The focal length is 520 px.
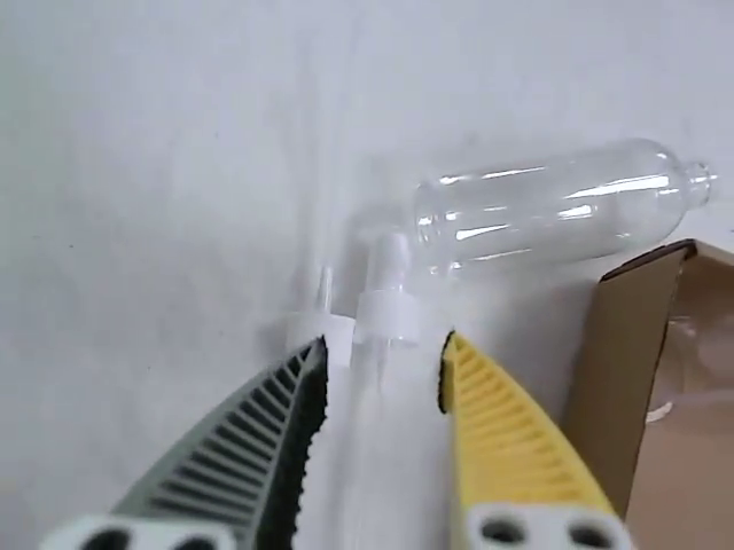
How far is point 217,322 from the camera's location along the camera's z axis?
183mm

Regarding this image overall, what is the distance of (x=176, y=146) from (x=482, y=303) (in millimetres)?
132

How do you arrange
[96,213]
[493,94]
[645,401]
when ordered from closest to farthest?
[645,401]
[96,213]
[493,94]

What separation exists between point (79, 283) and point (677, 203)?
0.792 feet

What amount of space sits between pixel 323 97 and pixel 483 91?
70 millimetres

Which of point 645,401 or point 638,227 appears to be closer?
point 645,401

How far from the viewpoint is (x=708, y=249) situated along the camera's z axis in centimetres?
15.7

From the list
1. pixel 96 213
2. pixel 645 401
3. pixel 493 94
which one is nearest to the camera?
pixel 645 401

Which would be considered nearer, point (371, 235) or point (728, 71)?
point (371, 235)

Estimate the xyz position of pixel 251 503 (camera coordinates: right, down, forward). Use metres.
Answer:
(-0.018, 0.036, 0.082)

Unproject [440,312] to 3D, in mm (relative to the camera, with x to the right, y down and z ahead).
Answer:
(28, 14, 196)

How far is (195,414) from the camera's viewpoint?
175 millimetres

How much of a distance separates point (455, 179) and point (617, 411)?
0.11 meters

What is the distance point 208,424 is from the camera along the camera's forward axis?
99 millimetres

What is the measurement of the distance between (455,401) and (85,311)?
135mm

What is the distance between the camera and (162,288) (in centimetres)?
18.3

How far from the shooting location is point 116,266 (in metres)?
0.18

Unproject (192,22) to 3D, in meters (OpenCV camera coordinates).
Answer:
(-0.072, -0.105, 0.215)

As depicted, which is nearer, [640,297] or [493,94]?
[640,297]

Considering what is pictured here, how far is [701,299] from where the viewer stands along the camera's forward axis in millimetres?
181

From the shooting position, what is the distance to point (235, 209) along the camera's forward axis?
19.5cm

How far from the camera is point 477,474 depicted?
0.09 metres

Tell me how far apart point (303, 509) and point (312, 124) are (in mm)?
144
